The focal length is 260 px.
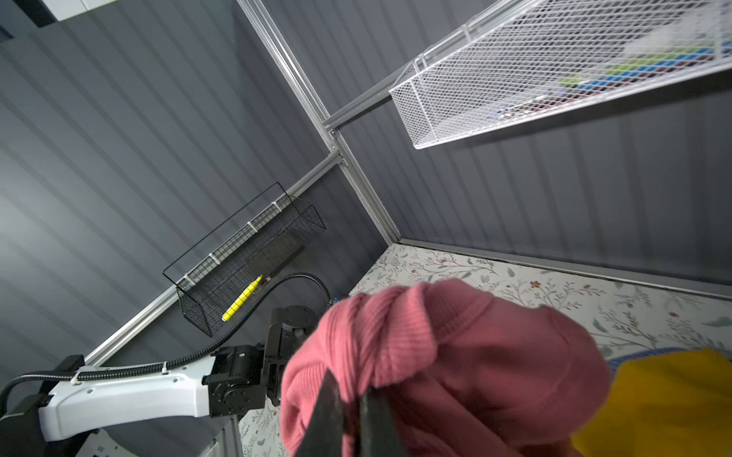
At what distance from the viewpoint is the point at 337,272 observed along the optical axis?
899 millimetres

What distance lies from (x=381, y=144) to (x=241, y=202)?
427mm

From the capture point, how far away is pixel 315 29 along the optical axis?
0.631m

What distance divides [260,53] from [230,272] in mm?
586

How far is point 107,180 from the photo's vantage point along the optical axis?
581mm

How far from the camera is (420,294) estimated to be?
0.289ft

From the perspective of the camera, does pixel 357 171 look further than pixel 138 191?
Yes

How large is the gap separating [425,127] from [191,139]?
22.96 inches

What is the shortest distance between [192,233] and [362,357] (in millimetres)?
731

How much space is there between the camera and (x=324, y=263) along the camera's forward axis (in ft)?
2.865

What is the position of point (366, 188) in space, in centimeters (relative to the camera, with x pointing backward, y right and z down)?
(-91.9, 4.3, -11.5)

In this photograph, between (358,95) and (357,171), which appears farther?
(357,171)

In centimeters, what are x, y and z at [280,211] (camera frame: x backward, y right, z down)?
(-76.1, -21.9, -2.9)

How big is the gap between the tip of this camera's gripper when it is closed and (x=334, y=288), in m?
0.822

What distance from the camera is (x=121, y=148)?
23.19 inches

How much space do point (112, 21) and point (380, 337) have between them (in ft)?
2.830

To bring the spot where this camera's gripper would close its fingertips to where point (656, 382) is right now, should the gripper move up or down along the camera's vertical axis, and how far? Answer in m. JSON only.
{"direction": "down", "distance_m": 0.112}

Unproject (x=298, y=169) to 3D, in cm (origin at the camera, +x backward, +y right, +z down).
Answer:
(-80.6, -17.4, -15.5)

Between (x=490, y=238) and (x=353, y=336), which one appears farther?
(x=490, y=238)

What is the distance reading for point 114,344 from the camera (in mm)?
593

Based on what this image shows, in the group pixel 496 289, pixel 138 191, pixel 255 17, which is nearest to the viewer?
pixel 496 289

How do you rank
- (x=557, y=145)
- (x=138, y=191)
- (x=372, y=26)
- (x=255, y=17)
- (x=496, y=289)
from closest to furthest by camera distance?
1. (x=557, y=145)
2. (x=372, y=26)
3. (x=496, y=289)
4. (x=138, y=191)
5. (x=255, y=17)

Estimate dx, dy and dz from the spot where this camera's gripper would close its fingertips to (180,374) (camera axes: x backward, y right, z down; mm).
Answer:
(-264, -242, 149)

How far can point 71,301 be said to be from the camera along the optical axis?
0.561 meters

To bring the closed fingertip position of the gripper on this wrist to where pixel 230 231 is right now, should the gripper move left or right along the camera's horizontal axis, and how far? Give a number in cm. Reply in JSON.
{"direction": "left", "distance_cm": 34.3}

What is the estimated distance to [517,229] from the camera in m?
0.588

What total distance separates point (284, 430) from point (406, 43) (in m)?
0.571
